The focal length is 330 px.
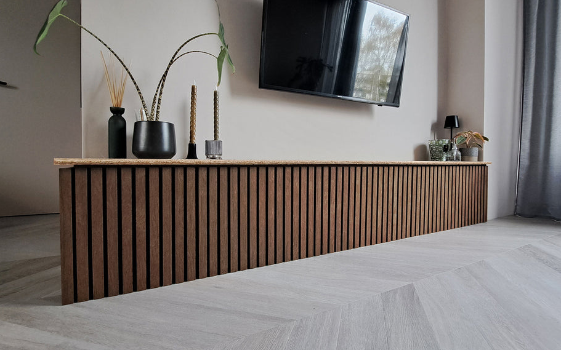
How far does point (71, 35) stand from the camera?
9.71 feet

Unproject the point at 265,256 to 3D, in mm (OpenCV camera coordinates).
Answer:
(-66, 356, 1431)

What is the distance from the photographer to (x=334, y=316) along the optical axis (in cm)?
89

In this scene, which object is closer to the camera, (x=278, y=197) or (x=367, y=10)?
(x=278, y=197)

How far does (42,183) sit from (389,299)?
10.0 feet

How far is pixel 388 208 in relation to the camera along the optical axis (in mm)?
1898

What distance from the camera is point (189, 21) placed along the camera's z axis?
1636 mm

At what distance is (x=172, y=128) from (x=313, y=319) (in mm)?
936

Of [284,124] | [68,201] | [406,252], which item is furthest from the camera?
[284,124]

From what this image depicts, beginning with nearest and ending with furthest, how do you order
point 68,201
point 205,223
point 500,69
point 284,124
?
point 68,201 < point 205,223 < point 284,124 < point 500,69

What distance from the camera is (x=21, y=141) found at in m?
2.77

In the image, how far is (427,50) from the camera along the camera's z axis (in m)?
2.65

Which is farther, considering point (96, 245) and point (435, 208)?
point (435, 208)

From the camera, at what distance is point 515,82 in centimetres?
275

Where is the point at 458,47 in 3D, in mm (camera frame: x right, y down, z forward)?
(1476, -1056, 2703)

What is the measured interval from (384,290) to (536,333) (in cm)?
40

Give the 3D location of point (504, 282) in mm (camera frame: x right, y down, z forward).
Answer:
(797, 384, 1156)

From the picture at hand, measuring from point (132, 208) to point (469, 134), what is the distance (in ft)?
7.88

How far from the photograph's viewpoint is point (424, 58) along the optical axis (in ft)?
8.64

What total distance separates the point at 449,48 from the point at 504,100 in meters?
0.62

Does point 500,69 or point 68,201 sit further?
point 500,69

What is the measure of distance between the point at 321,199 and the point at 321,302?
0.69 m

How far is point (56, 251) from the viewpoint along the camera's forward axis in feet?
5.48
